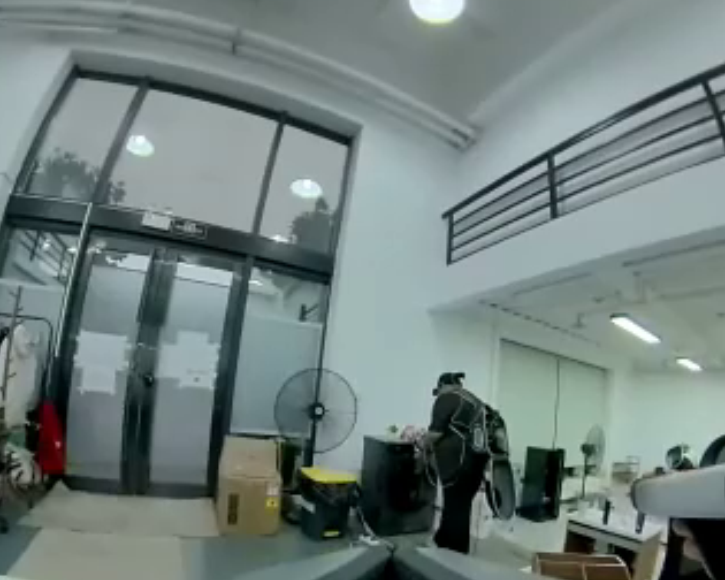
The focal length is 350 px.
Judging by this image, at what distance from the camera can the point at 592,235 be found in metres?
2.413

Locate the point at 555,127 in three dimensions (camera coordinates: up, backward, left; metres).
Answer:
(1.806, -3.374, -1.975)

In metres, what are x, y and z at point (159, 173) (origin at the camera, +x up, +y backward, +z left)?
(1.318, -3.532, 2.139)

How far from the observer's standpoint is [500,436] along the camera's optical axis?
230.2cm

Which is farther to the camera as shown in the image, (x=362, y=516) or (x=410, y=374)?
(x=410, y=374)

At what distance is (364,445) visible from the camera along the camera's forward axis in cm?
312.0

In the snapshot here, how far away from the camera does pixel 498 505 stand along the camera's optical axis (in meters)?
2.030

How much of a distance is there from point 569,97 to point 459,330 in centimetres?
293.6

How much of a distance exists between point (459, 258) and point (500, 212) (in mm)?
700

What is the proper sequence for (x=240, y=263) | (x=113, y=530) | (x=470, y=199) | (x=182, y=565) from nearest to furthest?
1. (x=182, y=565)
2. (x=113, y=530)
3. (x=240, y=263)
4. (x=470, y=199)

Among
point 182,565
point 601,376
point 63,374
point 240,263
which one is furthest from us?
point 601,376

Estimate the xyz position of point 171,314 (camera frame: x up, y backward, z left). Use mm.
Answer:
(-172, -3225, 1872)

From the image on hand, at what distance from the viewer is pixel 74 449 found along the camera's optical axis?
8.105 feet

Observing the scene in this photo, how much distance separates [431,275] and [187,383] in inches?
117.38

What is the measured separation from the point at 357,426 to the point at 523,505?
2.845m

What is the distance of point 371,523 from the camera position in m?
2.591

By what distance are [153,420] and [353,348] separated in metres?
2.114

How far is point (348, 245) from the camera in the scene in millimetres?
3908

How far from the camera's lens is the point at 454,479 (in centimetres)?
218.0

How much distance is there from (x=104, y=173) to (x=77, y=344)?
5.823ft

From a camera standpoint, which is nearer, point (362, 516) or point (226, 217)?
point (362, 516)

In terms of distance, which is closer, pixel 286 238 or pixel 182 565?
pixel 182 565

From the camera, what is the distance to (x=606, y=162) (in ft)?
8.379
